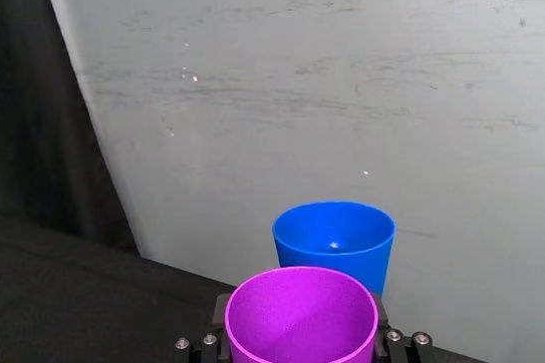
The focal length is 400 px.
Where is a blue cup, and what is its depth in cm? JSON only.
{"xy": [335, 235], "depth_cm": 21.3}
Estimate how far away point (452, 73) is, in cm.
49.7
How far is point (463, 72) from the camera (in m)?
0.49
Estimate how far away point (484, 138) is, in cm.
50.7
